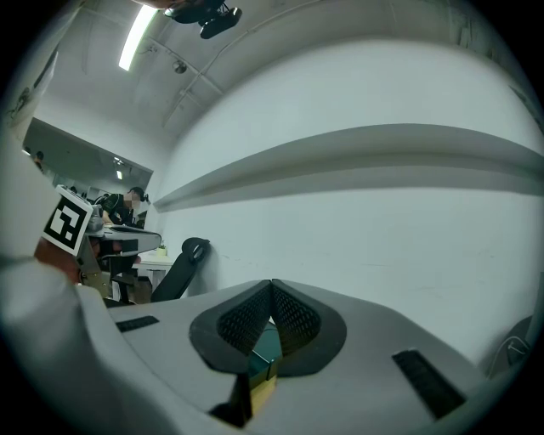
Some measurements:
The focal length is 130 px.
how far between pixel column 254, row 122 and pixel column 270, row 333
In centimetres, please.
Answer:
roughly 98.3 cm
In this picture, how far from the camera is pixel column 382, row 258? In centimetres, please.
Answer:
Looks like 34.4 cm.
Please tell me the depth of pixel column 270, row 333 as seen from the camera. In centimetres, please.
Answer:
It's roughly 32.4 cm from the lens.
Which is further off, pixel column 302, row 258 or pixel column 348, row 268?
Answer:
Pixel column 302, row 258, by depth.
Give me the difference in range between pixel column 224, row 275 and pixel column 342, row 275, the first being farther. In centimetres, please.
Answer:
About 29.6 cm.
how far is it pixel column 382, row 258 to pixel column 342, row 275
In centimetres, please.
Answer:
Roughly 15.2 cm in a straight line.
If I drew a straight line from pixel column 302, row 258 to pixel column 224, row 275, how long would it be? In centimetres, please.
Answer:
roughly 47.9 cm
